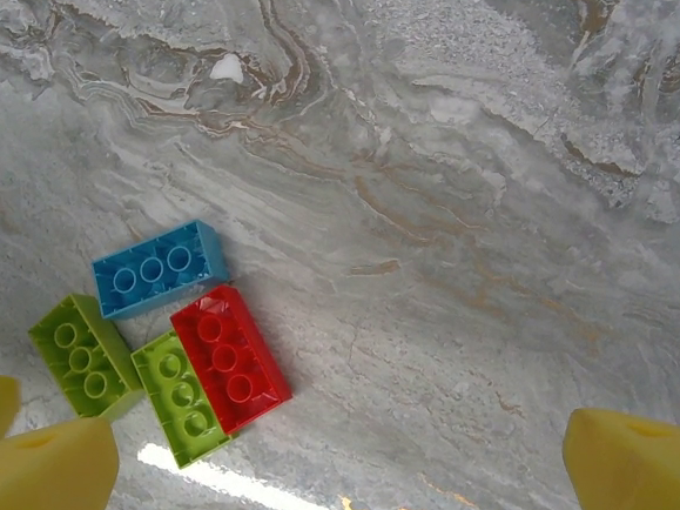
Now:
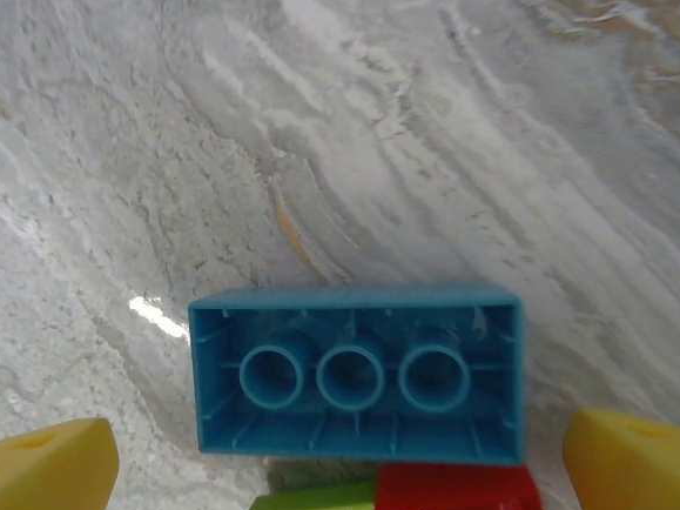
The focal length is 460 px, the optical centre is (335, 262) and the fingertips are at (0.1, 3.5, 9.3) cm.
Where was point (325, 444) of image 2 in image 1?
[147, 297]
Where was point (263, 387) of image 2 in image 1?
[122, 285]
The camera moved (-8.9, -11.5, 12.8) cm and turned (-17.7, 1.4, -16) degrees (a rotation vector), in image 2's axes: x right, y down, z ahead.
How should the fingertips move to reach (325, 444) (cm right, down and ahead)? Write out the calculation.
Same point in image 1: (147, 297)
Lens distortion: small
With the camera's turn undone = (147, 297) rotated by (17.7, -1.4, 16) degrees = (143, 96)
Parallax in y = 96 − 444 = -348 px
Pixels from centre = 96 − 262 = -166 px
Depth = (focal length × move down − pixels from centre × move ahead) ÷ parallax = (460 × (-11.5) − (-166) × 12.8) ÷ (-348) = (-5290 − (-2124.8)) ÷ (-348) = -3165.2 ÷ (-348) = 9.1 cm
Right of the camera = (x − centre x) × depth ÷ focal length = (325 − 335) × 9.1 ÷ 460 = -0.2 cm
Down from the camera = (y − centre y) × depth ÷ focal length = (444 − 262) × 9.1 ÷ 460 = 3.6 cm
From the fingertips = (right, down, depth) − fingertips = (-0.2, 3.6, 9.1) − (0.1, 3.5, 9.3) = (-0.3, 0.1, -0.2) cm
Would closing now pinch that exact spot? yes
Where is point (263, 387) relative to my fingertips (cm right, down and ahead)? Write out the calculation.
Same point in image 1: (122, 285)
Lens distortion: small
With the camera's turn undone = (122, 285) rotated by (17.7, -1.4, 16) degrees = (119, 75)
Parallax in y = 75 − 387 = -312 px
Pixels from centre = 75 − 262 = -187 px
Depth = (focal length × move down − pixels from centre × move ahead) ÷ parallax = (460 × (-11.5) − (-187) × 12.8) ÷ (-312) = (-5290 − (-2393.6)) ÷ (-312) = -2896.4 ÷ (-312) = 9.3 cm
Right of the camera = (x − centre x) × depth ÷ focal length = (263 − 335) × 9.3 ÷ 460 = -1.5 cm
Down from the camera = (y − centre y) × depth ÷ focal length = (387 − 262) × 9.3 ÷ 460 = 2.5 cm
From the fingertips = (right, down, depth) − fingertips = (-1.5, 2.5, 9.3) − (0.1, 3.5, 9.3) = (-1.6, -1.0, 0.0) cm
Would closing now pinch that exact spot? yes
